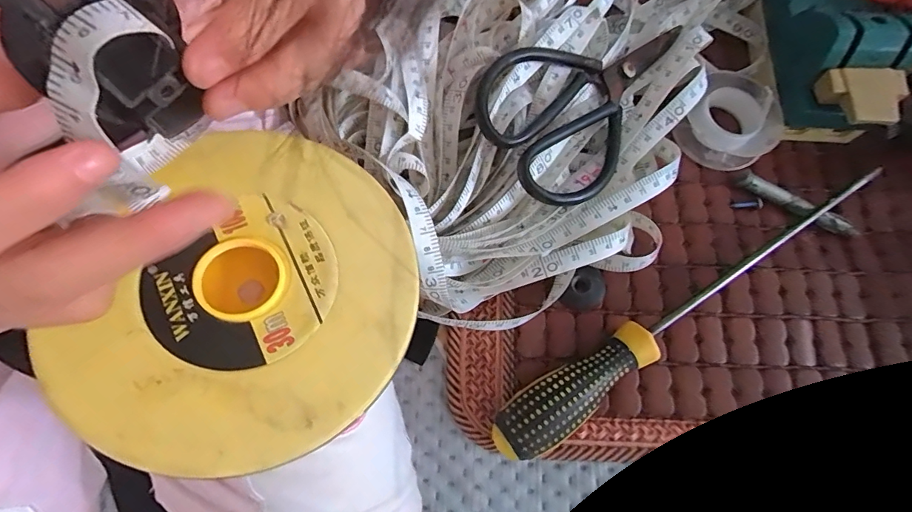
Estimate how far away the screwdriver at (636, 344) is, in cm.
25.8
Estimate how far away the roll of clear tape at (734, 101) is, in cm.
30.2
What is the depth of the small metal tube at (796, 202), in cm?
28.9
